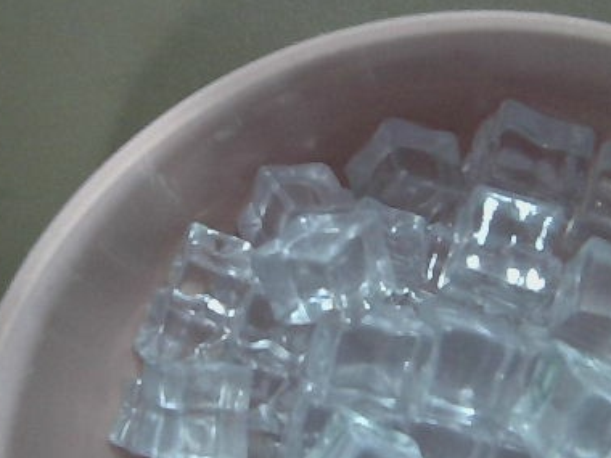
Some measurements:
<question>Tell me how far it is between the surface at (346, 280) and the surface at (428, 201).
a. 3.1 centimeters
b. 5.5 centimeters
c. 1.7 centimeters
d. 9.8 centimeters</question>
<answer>a. 3.1 centimeters</answer>
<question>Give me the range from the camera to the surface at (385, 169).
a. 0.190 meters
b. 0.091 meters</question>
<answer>a. 0.190 meters</answer>
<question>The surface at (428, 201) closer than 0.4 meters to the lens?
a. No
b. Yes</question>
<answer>b. Yes</answer>
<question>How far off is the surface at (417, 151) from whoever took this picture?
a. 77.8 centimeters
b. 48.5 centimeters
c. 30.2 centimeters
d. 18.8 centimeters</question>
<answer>d. 18.8 centimeters</answer>
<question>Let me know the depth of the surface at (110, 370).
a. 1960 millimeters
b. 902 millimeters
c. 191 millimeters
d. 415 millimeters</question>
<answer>c. 191 millimeters</answer>
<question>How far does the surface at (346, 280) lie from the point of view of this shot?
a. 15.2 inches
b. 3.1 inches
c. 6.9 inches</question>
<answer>c. 6.9 inches</answer>
